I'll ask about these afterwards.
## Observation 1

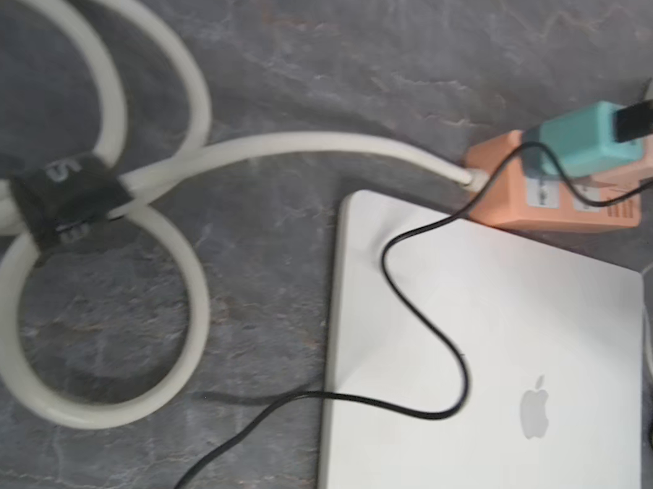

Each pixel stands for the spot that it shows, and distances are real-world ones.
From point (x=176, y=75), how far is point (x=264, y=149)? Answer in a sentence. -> The distance separating point (x=176, y=75) and point (x=264, y=149) is roughly 54 millimeters.
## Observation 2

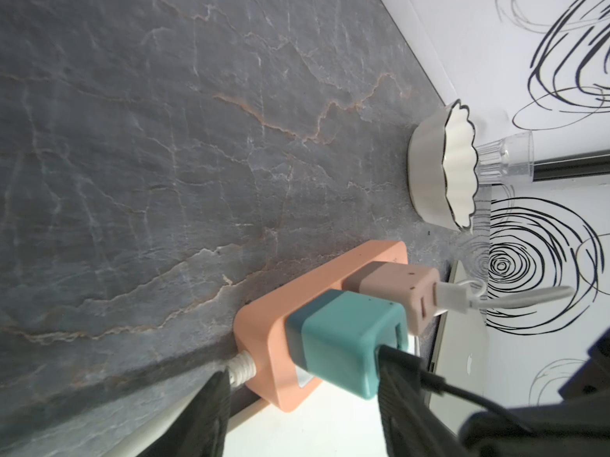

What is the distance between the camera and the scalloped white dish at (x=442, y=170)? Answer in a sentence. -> Measured from the camera, the scalloped white dish at (x=442, y=170) is 264 millimeters away.
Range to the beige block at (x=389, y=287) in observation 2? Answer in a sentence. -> The distance between the lens and the beige block at (x=389, y=287) in observation 2 is 144 millimeters.
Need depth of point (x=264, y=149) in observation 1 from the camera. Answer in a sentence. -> From the look of it, point (x=264, y=149) in observation 1 is 160 millimeters from the camera.
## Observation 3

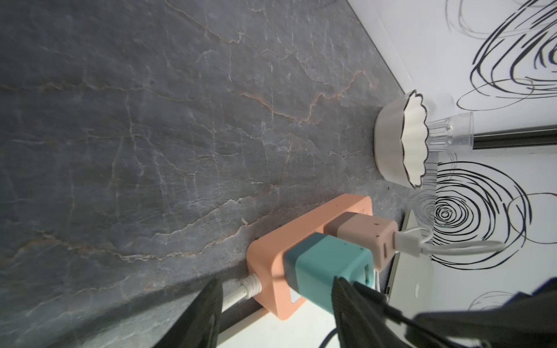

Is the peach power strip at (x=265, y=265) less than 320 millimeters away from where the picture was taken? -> yes
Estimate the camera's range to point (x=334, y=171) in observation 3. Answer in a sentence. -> The camera sees point (x=334, y=171) in observation 3 at a depth of 233 millimeters.
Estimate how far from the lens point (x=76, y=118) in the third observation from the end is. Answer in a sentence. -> In camera coordinates, point (x=76, y=118) in the third observation from the end has a depth of 158 millimeters.
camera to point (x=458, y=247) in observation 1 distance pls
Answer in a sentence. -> The distance from the camera to point (x=458, y=247) in observation 1 comes out to 235 millimeters.
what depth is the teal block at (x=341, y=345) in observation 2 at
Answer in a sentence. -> The distance from the camera to the teal block at (x=341, y=345) in observation 2 is 105 millimeters.
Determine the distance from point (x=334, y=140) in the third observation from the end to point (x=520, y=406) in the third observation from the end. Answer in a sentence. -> The actual distance between point (x=334, y=140) in the third observation from the end and point (x=520, y=406) in the third observation from the end is close to 192 millimeters.
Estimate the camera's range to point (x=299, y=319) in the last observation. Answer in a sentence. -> Point (x=299, y=319) in the last observation lies at roughly 176 millimeters from the camera.
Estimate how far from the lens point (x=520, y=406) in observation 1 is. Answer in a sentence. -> The distance from the camera to point (x=520, y=406) in observation 1 is 248 millimeters.
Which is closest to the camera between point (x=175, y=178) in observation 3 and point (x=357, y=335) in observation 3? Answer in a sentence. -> Between point (x=175, y=178) in observation 3 and point (x=357, y=335) in observation 3, the one more in the foreground is point (x=357, y=335) in observation 3.
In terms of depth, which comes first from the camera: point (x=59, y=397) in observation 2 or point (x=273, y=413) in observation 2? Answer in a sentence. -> Comparing point (x=59, y=397) in observation 2 with point (x=273, y=413) in observation 2, the nearer to the camera is point (x=59, y=397) in observation 2.
